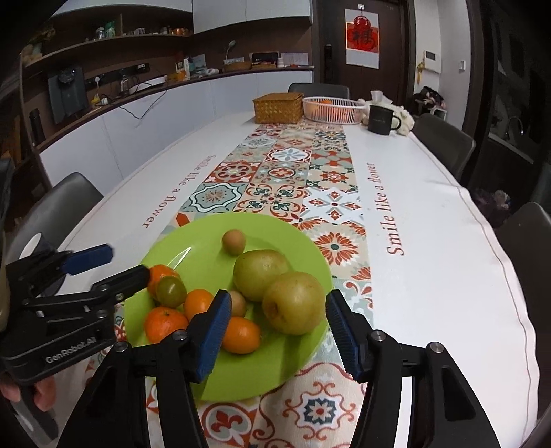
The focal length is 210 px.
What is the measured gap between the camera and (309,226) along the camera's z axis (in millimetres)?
282

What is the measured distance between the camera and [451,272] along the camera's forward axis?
0.687ft

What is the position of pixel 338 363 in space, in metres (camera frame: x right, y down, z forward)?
(0.052, 0.109, 0.155)

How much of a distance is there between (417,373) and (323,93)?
129.3 centimetres

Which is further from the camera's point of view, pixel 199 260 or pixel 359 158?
pixel 359 158

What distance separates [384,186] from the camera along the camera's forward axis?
355mm

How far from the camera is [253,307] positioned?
194 millimetres

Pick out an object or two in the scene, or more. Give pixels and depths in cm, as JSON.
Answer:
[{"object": "greenish tangerine", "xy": [171, 291], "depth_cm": 15.9}, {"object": "green plate", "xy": [193, 248], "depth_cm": 24.8}]

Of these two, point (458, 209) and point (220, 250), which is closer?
point (220, 250)

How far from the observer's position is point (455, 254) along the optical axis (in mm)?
228

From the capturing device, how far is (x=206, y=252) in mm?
247

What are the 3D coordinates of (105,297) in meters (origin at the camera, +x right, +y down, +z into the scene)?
(-0.108, 0.037, 0.096)

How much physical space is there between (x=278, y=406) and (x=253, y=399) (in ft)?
0.069

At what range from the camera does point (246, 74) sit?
4.605ft

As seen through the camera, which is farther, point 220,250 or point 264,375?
point 220,250

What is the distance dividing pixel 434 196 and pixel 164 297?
0.464 meters

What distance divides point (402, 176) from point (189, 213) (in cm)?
42.4

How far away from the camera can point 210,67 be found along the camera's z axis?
1.562m
